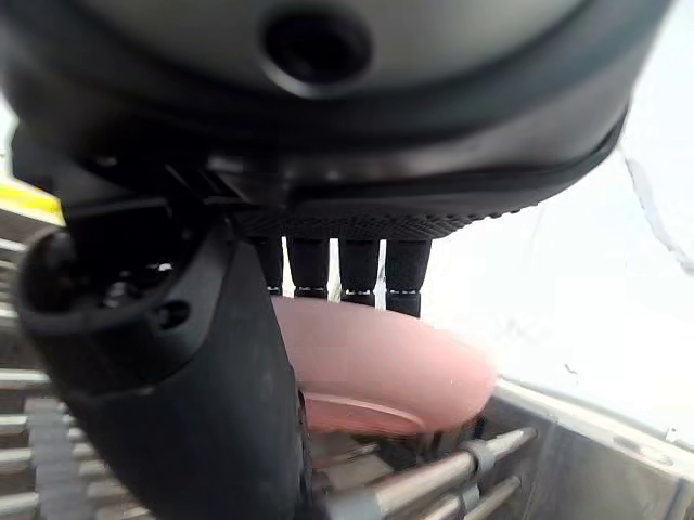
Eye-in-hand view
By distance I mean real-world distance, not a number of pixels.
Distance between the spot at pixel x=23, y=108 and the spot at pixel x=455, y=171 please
They're about 63 millimeters apart.
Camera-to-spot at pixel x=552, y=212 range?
It's 363 millimeters away.
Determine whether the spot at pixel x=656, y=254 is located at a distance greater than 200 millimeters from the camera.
Yes.
